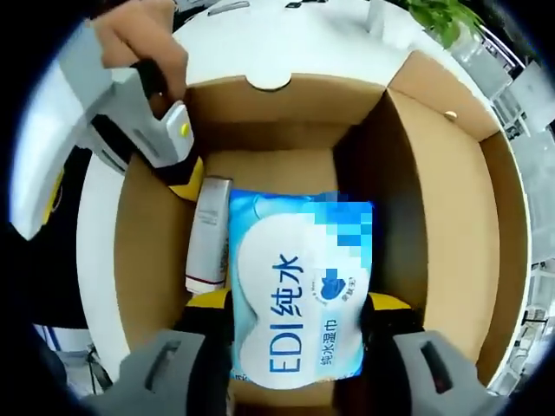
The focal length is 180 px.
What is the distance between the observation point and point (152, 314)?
80 millimetres

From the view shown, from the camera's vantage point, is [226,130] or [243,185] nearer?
[226,130]

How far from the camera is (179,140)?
0.080 metres

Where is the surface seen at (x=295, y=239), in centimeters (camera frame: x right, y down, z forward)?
(0.3, 1.5, 9.4)

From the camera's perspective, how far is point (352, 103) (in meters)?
0.102

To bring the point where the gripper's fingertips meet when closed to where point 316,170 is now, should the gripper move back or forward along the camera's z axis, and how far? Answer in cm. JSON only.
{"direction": "forward", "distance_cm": 4.3}

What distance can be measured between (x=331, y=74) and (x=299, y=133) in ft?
0.207

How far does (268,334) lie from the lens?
8.2cm

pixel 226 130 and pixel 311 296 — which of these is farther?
pixel 226 130

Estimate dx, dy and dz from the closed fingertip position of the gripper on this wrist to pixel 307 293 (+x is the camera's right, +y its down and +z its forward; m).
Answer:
(-0.002, -0.013, -0.039)

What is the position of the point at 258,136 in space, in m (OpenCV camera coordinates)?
(-0.027, -0.064, 0.146)

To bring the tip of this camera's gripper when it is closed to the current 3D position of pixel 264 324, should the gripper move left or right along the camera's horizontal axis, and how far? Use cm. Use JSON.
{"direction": "left", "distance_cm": 2.5}

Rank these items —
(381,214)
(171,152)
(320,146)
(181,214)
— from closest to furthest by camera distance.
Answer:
(171,152) → (381,214) → (181,214) → (320,146)

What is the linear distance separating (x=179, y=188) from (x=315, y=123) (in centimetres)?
11.3

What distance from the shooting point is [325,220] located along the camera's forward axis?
0.098 m

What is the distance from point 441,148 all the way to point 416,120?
26 mm

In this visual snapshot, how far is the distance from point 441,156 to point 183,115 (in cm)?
15.4

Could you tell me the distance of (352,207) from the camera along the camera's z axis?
101 millimetres

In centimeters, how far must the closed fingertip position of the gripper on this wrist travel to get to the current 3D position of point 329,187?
9.1

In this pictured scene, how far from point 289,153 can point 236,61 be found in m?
0.106

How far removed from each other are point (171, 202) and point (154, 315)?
0.085 m

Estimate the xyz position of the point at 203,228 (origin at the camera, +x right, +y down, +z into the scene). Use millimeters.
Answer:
(-65, 13, 127)

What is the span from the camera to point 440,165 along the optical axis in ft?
0.264

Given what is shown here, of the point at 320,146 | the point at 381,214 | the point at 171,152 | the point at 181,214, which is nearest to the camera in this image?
the point at 171,152

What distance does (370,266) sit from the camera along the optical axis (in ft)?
0.310

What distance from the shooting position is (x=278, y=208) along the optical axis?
9.8 cm
